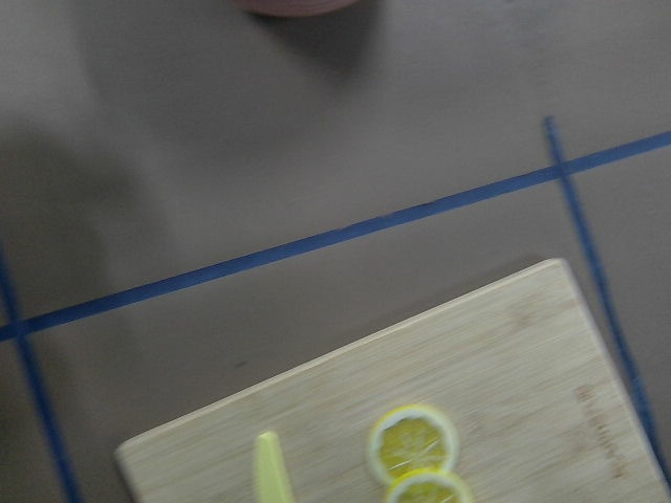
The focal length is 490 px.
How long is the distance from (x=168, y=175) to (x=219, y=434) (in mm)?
179

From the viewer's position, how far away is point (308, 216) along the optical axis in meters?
0.345

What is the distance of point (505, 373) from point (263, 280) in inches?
7.04

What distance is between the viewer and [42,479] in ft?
1.061

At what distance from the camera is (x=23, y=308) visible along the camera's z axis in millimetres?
329

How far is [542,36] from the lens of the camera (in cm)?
36.1

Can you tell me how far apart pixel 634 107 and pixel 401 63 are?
0.584ft

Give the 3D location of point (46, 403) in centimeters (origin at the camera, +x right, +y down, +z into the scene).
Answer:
(-19.5, 10.1, 32.7)

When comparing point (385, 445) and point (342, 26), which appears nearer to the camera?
point (385, 445)

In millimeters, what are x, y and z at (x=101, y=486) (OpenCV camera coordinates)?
(-157, 156, 326)

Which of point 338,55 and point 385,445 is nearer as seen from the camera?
point 385,445

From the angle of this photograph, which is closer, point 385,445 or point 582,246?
point 385,445

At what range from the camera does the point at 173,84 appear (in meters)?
0.343

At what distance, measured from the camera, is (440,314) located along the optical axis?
33.5cm

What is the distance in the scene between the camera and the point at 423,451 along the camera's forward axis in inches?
12.83

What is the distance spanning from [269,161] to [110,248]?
4.92 inches

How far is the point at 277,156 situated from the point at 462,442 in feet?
0.771

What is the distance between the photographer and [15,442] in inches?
12.74

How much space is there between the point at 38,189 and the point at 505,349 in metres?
0.339

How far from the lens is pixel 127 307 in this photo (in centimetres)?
33.4

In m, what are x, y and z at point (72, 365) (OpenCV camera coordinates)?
(-0.178, 0.075, 0.329)
